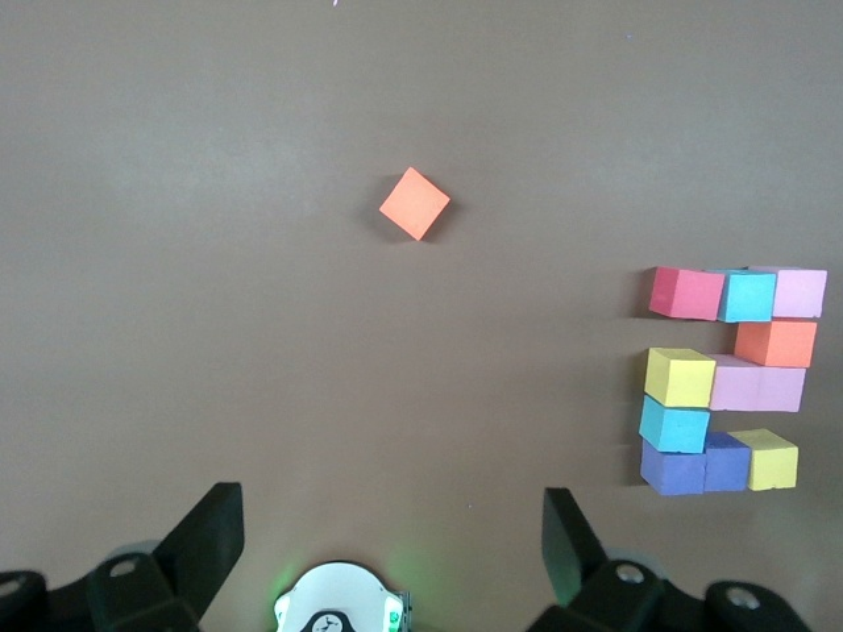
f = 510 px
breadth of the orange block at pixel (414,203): 5.8 cm
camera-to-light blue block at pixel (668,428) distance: 66.4 cm
